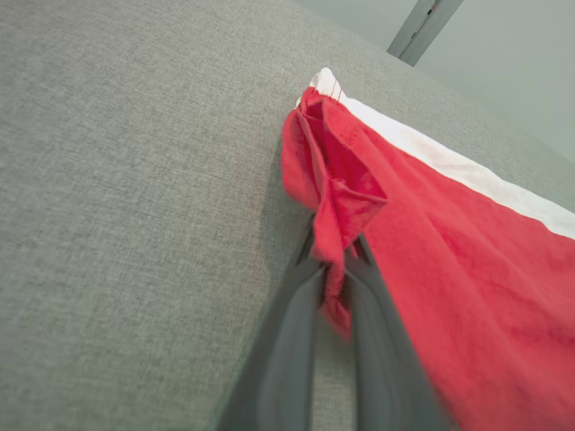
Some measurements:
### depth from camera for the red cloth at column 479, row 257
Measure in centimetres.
It's 15.6cm away.

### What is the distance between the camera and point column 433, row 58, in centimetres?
59.7cm from the camera.

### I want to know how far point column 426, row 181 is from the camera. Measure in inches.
Roughly 7.4in.

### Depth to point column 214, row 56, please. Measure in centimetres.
Point column 214, row 56 sits about 19.3cm away.

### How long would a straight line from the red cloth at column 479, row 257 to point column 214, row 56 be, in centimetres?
Approximately 20.8cm.

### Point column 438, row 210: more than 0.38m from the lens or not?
No.

